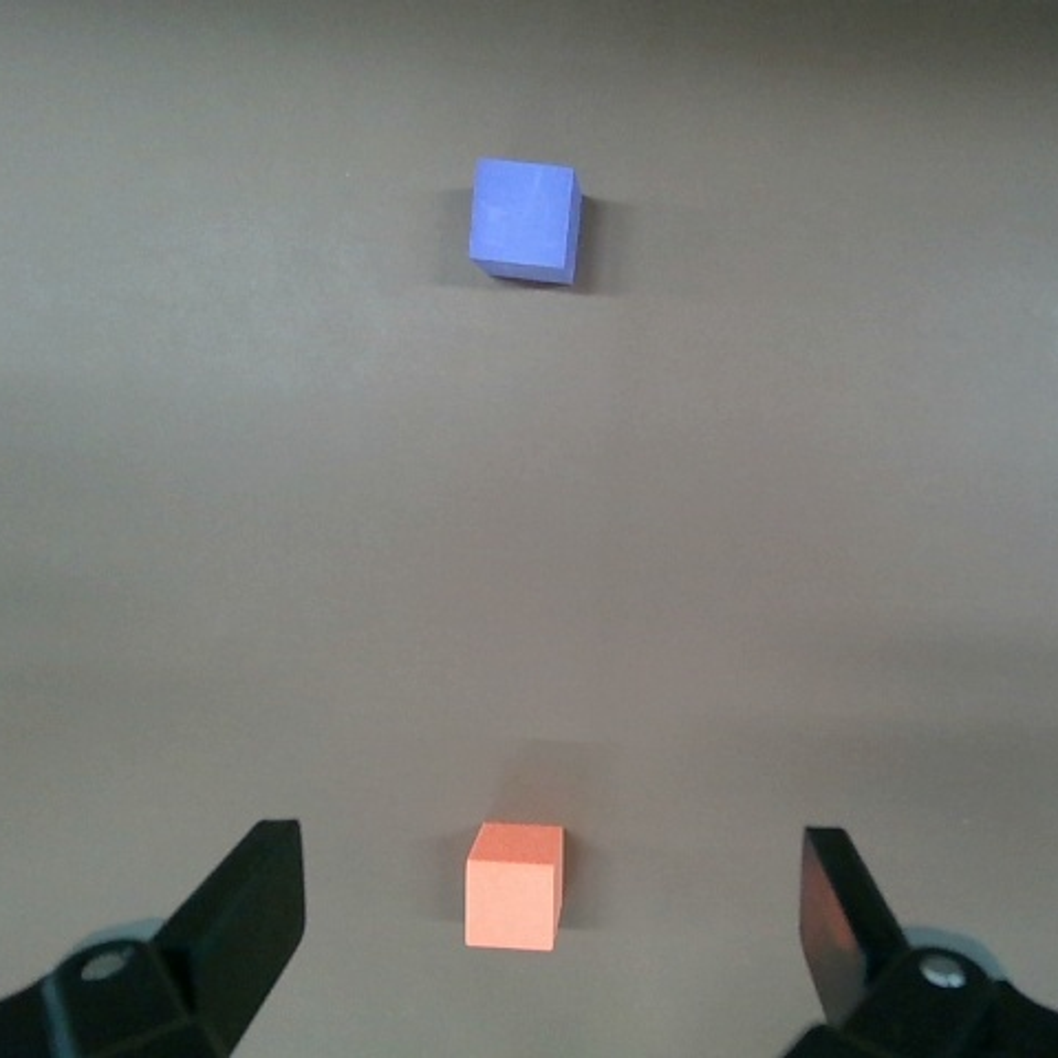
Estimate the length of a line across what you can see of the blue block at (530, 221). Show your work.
Physical span ~ 6.5 cm
Endpoints: (473, 216), (578, 226)
Apparent span = sqrt((578 - 473)**2 + (226 - 216)**2) = 105 px
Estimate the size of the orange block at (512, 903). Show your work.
Physical span ~ 8.0 cm
Endpoints: (510, 947), (516, 826)
Apparent span = sqrt((516 - 510)**2 + (947 - 826)**2) = 121 px
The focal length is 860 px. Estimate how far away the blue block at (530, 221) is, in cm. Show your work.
Depth = focal length * physical span / apparent span = 860 * 6.5 / 105 = 53.2 cm
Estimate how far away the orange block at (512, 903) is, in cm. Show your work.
Depth = focal length * physical span / apparent span = 860 * 8.0 / 121 = 56.9 cm
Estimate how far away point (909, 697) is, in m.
0.607
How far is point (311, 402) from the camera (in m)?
0.594
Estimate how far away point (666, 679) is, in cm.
61.2
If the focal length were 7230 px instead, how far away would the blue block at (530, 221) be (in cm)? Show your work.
Depth = focal length * physical span / apparent span = 7230 * 6.5 / 105 = 447.6 cm
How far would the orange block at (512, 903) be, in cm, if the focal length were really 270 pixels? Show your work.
Depth = focal length * physical span / apparent span = 270 * 8.0 / 121 = 17.9 cm
